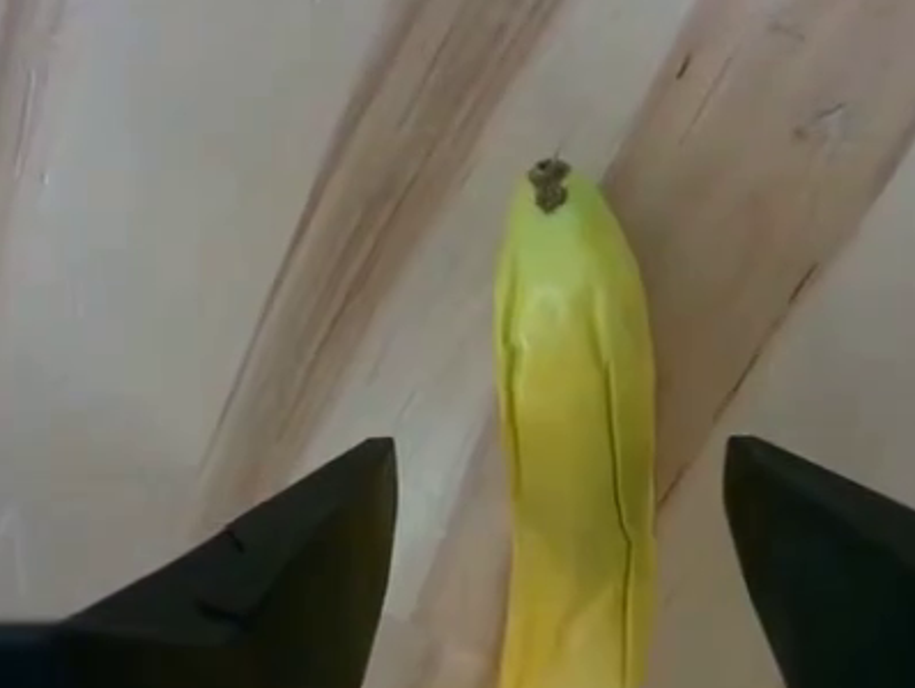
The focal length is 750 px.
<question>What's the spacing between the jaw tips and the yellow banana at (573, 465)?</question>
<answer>0.1 centimetres</answer>
